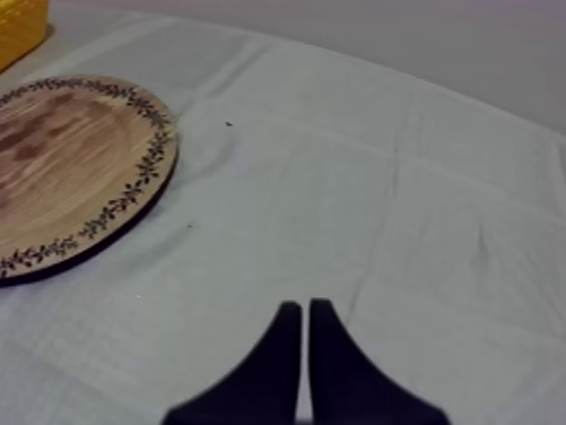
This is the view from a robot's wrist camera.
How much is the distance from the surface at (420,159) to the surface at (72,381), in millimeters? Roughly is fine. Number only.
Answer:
374
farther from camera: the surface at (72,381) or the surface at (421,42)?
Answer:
surface at (421,42)
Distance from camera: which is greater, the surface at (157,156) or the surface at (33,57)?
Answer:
surface at (33,57)
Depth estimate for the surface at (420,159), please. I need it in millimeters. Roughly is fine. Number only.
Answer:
436
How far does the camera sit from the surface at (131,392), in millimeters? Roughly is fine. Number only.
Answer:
238
